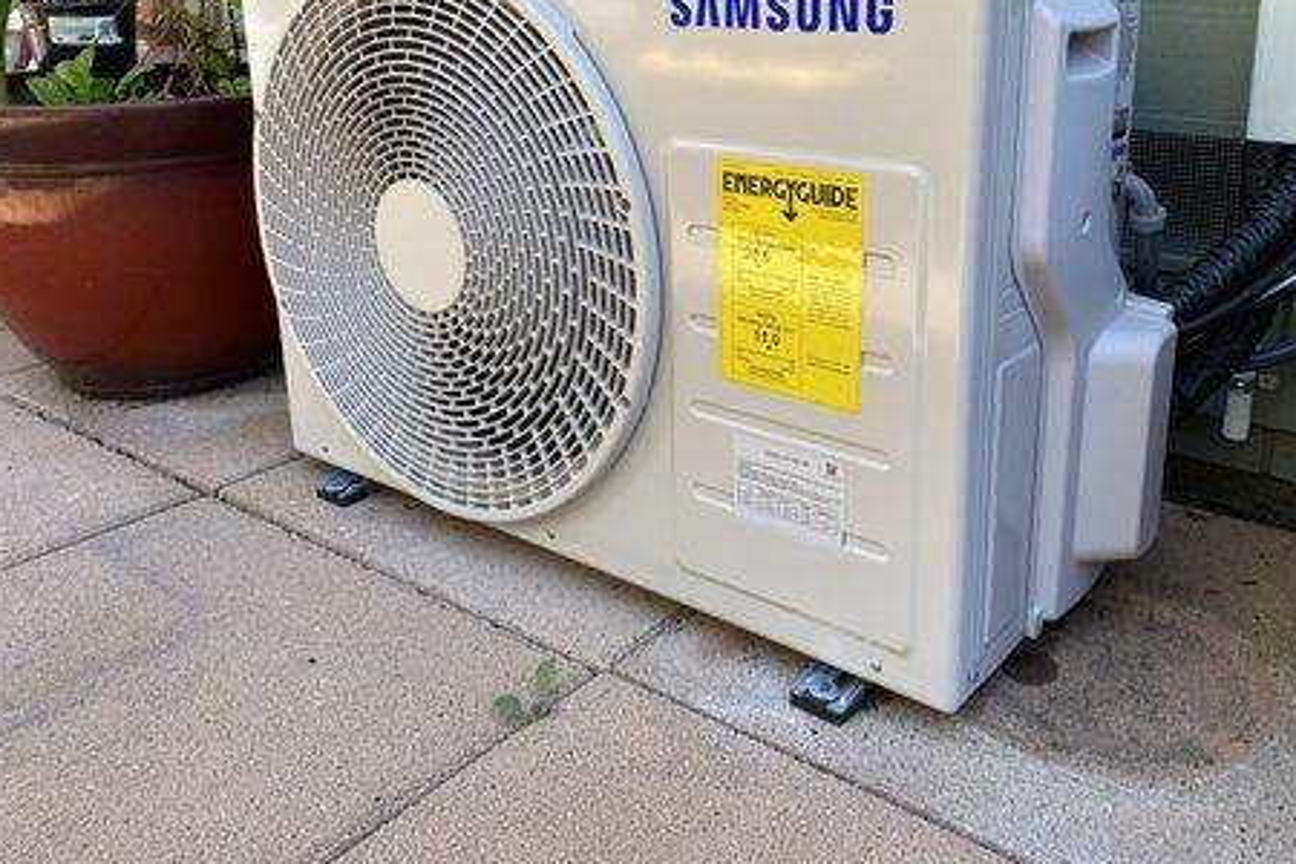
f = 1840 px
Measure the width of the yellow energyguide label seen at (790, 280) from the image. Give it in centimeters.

~10.9 centimeters.

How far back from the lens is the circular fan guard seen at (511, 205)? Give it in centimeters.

~152.3 centimeters.

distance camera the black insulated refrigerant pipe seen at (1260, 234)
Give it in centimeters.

~161.0 centimeters.

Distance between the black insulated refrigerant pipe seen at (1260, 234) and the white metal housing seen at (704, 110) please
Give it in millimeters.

~525 millimeters.

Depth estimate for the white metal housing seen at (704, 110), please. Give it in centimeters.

~142.1 centimeters.

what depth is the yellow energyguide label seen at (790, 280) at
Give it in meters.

~1.409 meters.

